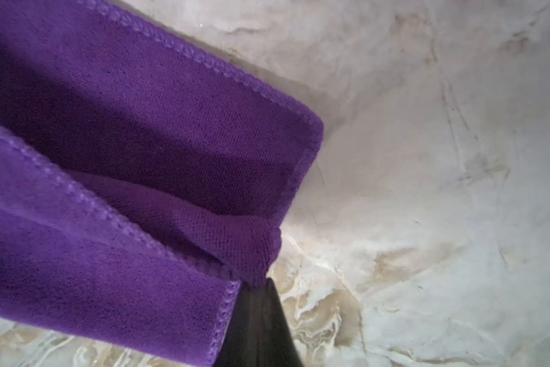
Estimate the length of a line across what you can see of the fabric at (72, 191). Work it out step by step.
Real span ≈ 15.4 cm
Edges: (22, 321), (140, 17)
Span in the image = √((140 - 22)² + (321 - 17)²) = 326 px
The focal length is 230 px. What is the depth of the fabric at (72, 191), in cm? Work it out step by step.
Depth = focal length · real span / span in the image = 230 · 15.4 / 326 = 10.9 cm
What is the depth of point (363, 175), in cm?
12.5
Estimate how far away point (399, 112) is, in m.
0.118
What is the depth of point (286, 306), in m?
0.143
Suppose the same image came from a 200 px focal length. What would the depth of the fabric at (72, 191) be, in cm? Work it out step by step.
Depth = focal length · real span / span in the image = 200 · 15.4 / 326 = 9.4 cm
